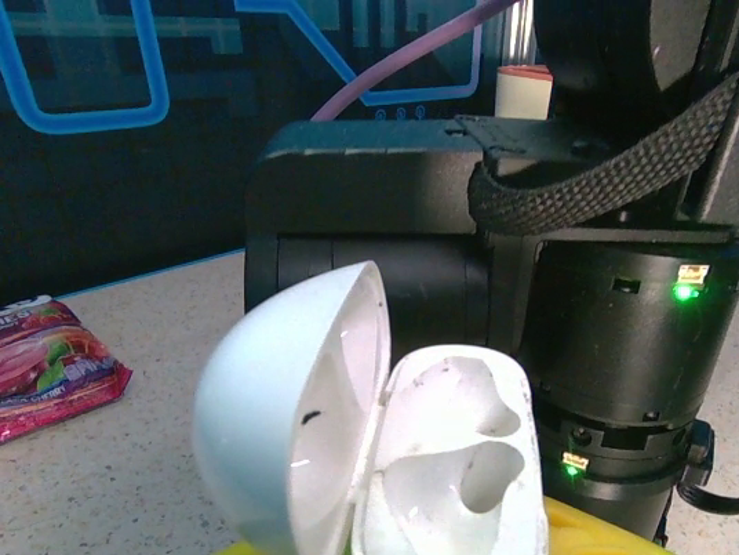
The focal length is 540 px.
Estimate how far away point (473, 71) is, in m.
0.824
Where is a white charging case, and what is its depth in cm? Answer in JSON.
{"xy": [323, 449], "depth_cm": 5.8}
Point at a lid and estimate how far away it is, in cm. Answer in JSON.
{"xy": [292, 383], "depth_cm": 5.1}
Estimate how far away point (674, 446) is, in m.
0.148
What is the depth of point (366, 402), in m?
0.073
